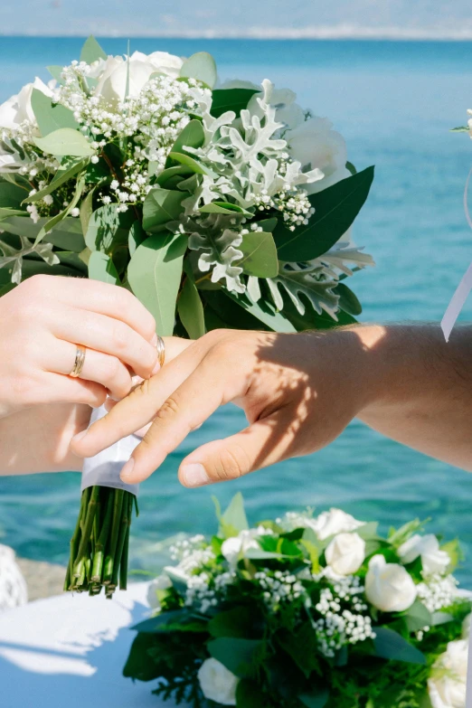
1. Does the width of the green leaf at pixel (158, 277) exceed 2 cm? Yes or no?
Yes
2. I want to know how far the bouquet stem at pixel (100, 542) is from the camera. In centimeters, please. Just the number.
88
